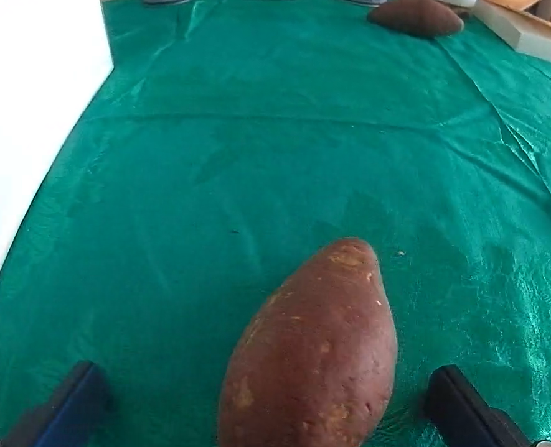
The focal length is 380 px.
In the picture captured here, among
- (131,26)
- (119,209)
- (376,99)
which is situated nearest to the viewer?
(119,209)

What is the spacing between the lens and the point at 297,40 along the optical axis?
0.280 metres

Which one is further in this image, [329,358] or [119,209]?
[119,209]

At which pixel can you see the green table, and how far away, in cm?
[302,145], 18.7 cm

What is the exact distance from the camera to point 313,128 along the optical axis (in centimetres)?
19.7

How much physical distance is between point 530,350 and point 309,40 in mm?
263

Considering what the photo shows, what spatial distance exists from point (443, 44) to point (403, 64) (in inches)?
3.38

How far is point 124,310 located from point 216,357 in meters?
0.038

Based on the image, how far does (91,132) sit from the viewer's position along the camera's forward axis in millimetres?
196

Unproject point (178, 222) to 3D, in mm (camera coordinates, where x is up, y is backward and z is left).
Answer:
(1, -152, 39)

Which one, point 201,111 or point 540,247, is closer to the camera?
point 540,247

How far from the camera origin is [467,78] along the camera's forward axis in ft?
0.845

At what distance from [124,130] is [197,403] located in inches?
5.98

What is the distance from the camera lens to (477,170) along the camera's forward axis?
0.182 metres

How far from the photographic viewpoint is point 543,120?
231 millimetres

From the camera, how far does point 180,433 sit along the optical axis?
0.322ft

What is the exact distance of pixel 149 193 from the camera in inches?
6.42

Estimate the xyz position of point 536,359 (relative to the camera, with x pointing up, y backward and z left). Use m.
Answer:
(-0.048, -0.113, -0.099)
